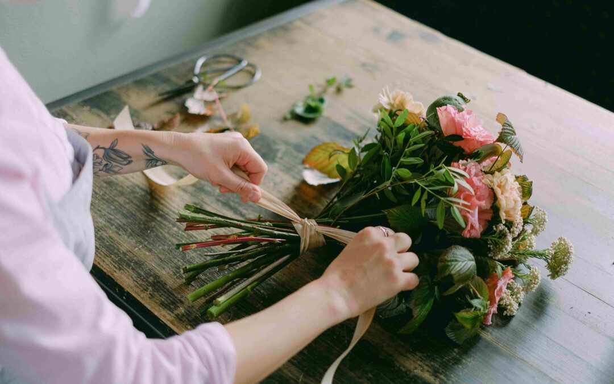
what depth is the flower bouquet at
No need to be exact. Don't use digits. Eighty centimetres.
Give the 3D distance separating the pink carnation @ 474,199 and the flower bouquet @ 419,202. No need to be exact. Don't use digits. Seven centimetres.
If I'm looking through this camera, how far away is the pink carnation @ 474,199? No need to be exact. Don't use digits. Seventy-six centimetres.
I need to know if the scissors is closer than 200 centimetres to the camera. (Y/N) Y.
What depth would a depth sensor at the camera report for pixel 89,43? No need to be exact. Don't use digits. One hundred twenty-one centimetres.
Pixel 299,64 and pixel 185,144: which is further from the camera? Pixel 299,64.
Please tell me the depth of pixel 280,104 as seen from the camera. No need to be exact. Don't use digits. One hundred ten centimetres.
